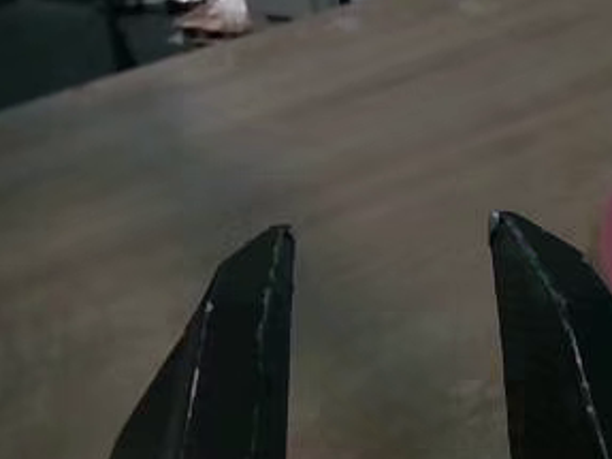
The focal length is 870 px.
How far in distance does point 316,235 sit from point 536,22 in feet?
0.818

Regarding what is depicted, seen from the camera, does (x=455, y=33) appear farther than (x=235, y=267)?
Yes

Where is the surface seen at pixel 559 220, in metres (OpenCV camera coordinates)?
(0.106, -0.004, 0.366)

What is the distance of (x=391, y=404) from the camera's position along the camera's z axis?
300 mm

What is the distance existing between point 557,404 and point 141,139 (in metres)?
0.468

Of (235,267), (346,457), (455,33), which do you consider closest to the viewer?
(235,267)

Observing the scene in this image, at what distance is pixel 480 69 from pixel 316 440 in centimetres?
28.8

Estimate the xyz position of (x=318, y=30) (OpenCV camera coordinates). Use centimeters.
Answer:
(0.9, -14.4, 62.4)

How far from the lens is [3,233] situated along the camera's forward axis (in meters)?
0.463

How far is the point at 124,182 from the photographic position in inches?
19.14

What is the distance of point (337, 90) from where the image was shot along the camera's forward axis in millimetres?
530

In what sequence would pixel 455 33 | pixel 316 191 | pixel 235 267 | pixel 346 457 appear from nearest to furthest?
pixel 235 267
pixel 346 457
pixel 316 191
pixel 455 33

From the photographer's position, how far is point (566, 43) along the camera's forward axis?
0.516 m

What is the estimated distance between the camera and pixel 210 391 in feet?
0.258

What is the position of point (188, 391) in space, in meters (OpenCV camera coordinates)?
(-0.010, 0.014, 0.079)

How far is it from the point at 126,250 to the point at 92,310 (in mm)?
45

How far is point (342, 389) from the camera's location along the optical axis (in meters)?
0.312

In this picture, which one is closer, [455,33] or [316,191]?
[316,191]

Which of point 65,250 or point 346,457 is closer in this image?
point 346,457

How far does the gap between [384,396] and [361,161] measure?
0.566 feet

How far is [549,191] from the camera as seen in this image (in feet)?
1.270

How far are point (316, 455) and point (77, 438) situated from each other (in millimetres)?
92

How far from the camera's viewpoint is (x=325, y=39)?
0.605m
